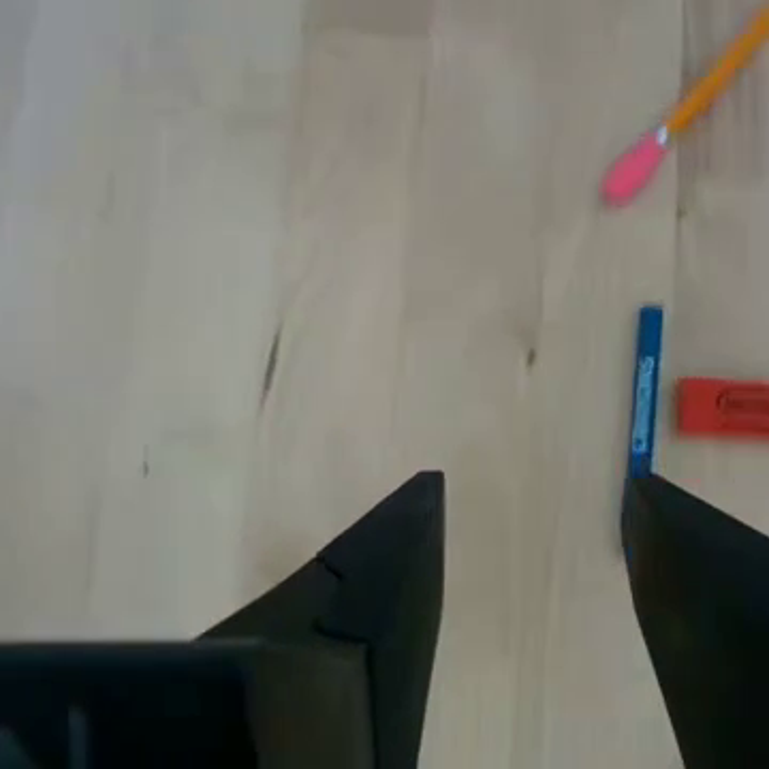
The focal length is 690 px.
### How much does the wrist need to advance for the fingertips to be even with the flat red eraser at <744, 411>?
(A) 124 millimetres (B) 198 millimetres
(A) 124 millimetres

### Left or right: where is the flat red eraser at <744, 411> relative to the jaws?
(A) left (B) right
(B) right

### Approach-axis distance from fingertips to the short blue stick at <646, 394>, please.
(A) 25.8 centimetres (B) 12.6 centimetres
(B) 12.6 centimetres

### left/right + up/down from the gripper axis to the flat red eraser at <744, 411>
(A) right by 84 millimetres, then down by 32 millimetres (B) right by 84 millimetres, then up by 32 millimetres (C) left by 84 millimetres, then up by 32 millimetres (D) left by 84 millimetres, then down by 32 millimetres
(A) right by 84 millimetres, then down by 32 millimetres

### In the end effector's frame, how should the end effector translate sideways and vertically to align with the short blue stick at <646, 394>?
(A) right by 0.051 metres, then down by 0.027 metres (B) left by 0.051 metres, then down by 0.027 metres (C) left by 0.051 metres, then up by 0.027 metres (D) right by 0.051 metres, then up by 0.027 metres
(A) right by 0.051 metres, then down by 0.027 metres

